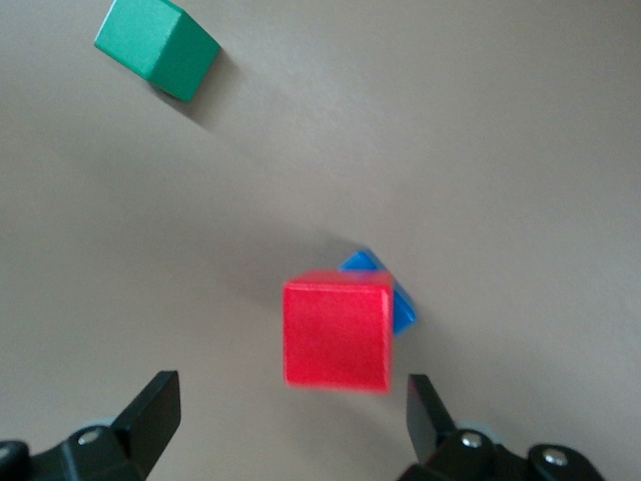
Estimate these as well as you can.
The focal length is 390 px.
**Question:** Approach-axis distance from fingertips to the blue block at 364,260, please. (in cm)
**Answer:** About 9.2 cm, forward only.

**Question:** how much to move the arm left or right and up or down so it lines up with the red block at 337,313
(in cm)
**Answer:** That's 1.7 cm right and 2.5 cm up.

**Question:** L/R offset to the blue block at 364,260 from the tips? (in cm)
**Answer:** 3.8 cm right or so.

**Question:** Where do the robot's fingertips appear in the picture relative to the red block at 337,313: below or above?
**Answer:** The robot's fingertips appear below the red block at 337,313 in the picture.

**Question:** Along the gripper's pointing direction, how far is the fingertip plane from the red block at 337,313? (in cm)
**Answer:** Looks like 2.0 cm.

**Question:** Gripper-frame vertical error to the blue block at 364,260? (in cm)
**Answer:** It's 3.8 cm up.

